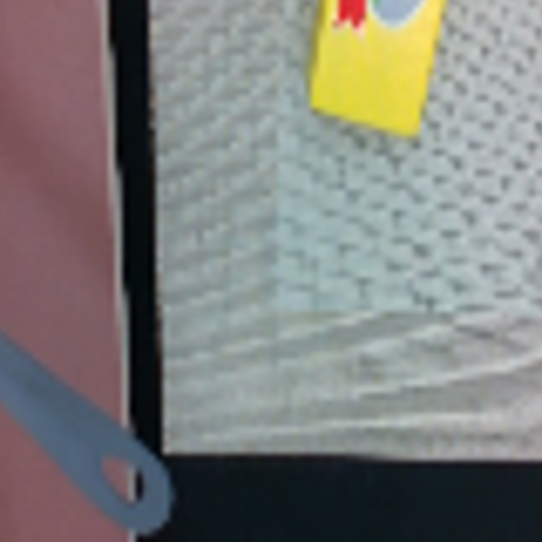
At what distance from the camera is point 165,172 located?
0.281 meters

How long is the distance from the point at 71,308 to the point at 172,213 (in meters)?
0.042

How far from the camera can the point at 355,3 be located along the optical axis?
0.262 metres

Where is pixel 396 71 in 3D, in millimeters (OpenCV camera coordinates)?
(41, -49, 268)

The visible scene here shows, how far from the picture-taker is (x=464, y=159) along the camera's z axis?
282 mm

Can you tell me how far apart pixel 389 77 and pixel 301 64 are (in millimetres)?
29

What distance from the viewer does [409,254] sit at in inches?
11.44

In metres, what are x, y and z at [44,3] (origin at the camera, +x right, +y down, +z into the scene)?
(-0.070, -0.062, 0.260)

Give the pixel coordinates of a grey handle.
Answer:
(30,396)

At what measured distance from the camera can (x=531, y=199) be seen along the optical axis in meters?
0.286

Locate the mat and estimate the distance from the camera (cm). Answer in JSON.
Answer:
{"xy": [369, 281], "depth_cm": 29.3}

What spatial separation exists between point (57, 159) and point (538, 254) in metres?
0.167

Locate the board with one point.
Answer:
[10, 145]

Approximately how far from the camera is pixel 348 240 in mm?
288

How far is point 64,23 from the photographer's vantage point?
0.857 ft

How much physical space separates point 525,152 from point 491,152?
12 mm

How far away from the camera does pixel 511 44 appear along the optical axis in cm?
27.0
